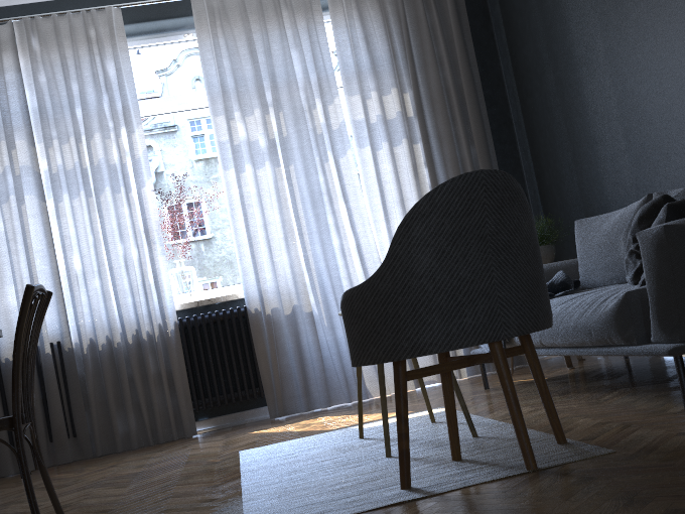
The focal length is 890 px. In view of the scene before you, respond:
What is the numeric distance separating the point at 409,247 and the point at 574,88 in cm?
318

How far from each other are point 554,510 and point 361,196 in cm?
412

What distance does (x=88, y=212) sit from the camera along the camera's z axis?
5655 mm

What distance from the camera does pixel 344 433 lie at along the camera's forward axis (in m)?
4.05

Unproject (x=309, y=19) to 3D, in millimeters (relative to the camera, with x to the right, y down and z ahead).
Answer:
(-213, -1561, 5915)

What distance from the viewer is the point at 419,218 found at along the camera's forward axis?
235cm

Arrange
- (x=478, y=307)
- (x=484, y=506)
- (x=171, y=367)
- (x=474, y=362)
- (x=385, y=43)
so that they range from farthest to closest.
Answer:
(x=385, y=43) > (x=171, y=367) > (x=474, y=362) > (x=478, y=307) > (x=484, y=506)

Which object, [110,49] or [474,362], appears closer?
[474,362]

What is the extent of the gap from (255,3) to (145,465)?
10.1 ft

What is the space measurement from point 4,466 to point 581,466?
417 cm

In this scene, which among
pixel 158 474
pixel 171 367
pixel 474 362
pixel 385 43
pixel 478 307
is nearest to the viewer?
pixel 478 307

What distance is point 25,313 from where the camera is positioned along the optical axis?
2.93m

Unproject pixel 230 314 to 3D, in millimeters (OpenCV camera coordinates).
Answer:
(-717, 371, 5753)

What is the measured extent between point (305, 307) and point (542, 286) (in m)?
3.29

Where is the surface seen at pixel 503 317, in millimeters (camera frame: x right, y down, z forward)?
(431, 164, 2378)

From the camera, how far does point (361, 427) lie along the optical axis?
12.3 feet

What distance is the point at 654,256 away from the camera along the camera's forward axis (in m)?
2.71

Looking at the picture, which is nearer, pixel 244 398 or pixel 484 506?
pixel 484 506

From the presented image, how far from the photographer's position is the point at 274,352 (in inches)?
223

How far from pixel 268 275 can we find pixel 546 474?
3658 mm

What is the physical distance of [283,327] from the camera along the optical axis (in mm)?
5720

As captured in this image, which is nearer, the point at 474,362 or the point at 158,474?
the point at 474,362

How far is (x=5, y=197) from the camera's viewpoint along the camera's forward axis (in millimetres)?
5617
